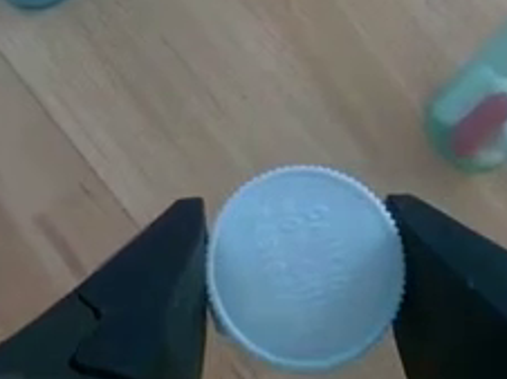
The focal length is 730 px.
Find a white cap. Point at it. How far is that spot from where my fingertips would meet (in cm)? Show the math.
Where the fingertips would meet: at (307, 224), depth ≈ 10.9 cm
White cap: at (303, 247), depth ≈ 9.4 cm
Ahead = object depth - fingertip depth = 9.4 - 10.9 = -1.5 cm
Right of the fingertips ≈ -0.2 cm
Down from the fingertips ≈ 0.1 cm
Distance = √(ahead² + right² + down²) = √((-1.5)² + (-0.2)² + 0.1²) = 1.5 cm
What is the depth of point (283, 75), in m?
0.17
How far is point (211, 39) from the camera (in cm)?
16.9
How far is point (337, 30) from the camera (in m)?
0.17
